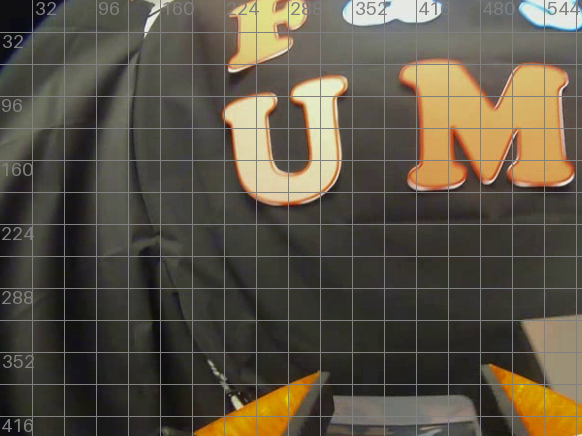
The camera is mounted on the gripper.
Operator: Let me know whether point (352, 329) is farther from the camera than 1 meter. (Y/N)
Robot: N.
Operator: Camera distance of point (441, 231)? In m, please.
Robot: Estimated at 0.586 meters.
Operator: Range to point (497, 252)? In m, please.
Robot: Approximately 0.545 meters.
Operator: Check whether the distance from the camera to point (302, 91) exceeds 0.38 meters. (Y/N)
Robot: Y.
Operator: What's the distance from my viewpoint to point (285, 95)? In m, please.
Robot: Roughly 0.666 meters.
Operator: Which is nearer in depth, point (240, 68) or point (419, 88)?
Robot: That would be point (419, 88).
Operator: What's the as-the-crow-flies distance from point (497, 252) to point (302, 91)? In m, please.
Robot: Around 0.599 meters, point to point.
